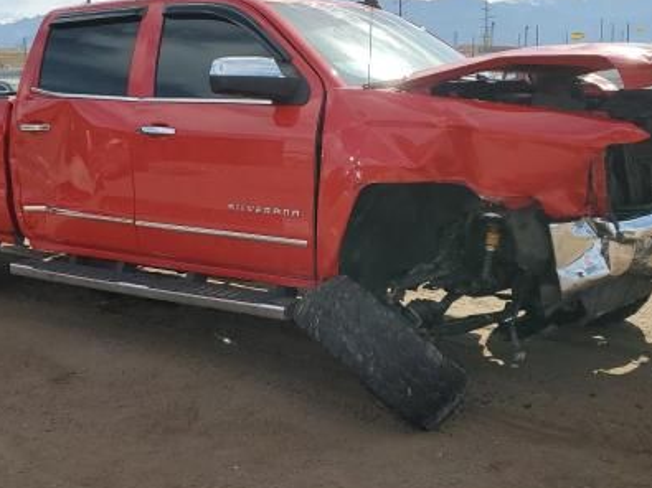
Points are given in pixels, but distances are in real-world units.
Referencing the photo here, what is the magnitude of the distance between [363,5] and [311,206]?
1.84 metres

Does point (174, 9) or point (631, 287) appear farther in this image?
point (174, 9)

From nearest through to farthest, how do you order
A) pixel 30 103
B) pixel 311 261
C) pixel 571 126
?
pixel 571 126 < pixel 311 261 < pixel 30 103

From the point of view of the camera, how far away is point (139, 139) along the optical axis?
4817mm

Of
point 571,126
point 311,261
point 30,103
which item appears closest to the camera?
point 571,126

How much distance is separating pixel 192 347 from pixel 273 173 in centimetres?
149

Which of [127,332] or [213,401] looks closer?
[213,401]

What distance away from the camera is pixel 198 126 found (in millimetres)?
4574

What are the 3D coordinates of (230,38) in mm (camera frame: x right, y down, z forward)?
(-502, -1077, 4695)

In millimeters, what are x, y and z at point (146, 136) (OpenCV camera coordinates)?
(-956, -575, 4777)

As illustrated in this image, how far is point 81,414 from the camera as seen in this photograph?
14.3ft

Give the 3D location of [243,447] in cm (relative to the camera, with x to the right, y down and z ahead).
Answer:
(-36, 89, 394)

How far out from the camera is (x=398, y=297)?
431 centimetres

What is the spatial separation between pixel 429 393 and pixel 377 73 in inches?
63.3

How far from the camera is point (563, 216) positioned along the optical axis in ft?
12.2

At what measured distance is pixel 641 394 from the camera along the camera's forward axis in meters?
4.44

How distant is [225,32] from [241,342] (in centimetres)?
185

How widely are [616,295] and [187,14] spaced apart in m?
2.66

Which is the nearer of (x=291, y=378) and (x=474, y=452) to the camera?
(x=474, y=452)

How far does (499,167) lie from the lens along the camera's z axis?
3.78 m

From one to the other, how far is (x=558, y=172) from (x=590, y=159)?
13cm

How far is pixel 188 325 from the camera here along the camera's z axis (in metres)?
5.78

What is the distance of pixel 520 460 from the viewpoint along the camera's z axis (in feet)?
12.3
